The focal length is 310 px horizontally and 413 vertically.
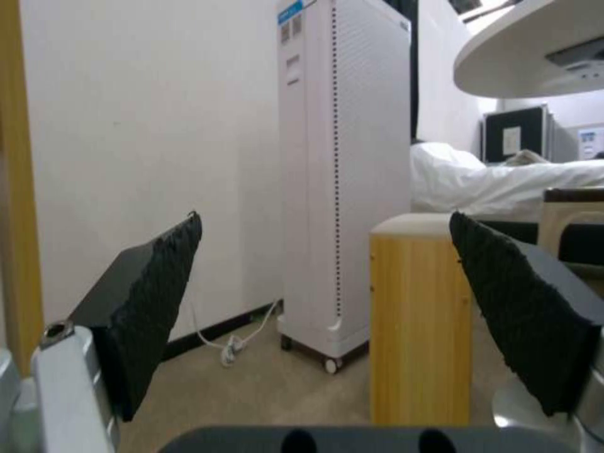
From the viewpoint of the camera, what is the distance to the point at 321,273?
1004 millimetres

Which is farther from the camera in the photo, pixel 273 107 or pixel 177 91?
pixel 273 107

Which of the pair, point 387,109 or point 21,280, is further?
point 387,109

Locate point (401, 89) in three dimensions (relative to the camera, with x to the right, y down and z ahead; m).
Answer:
(0.393, -0.404, 1.227)

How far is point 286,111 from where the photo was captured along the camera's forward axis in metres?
1.105

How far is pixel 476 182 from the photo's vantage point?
182.7 centimetres

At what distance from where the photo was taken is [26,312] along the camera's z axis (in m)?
0.368

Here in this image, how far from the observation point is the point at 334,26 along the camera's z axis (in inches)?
37.12

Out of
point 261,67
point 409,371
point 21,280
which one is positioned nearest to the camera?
point 21,280

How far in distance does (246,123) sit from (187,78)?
0.992 feet

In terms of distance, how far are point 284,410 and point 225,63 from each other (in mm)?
1077

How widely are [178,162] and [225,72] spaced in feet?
1.266

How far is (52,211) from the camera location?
2.888 feet

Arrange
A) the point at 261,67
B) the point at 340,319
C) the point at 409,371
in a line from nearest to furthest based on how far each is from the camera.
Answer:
the point at 409,371, the point at 340,319, the point at 261,67

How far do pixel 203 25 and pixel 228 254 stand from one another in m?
0.724

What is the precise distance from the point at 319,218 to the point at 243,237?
20.34 inches

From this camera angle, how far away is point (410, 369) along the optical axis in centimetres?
70.6

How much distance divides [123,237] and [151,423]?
47.6cm

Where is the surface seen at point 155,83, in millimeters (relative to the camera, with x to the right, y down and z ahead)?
(-541, -381, 1104)

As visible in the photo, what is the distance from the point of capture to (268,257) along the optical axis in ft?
4.987

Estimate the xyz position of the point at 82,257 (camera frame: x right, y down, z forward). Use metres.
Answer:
(-0.686, 0.080, 0.932)

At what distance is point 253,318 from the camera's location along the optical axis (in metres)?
1.439

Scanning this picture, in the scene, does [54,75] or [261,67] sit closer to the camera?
[54,75]
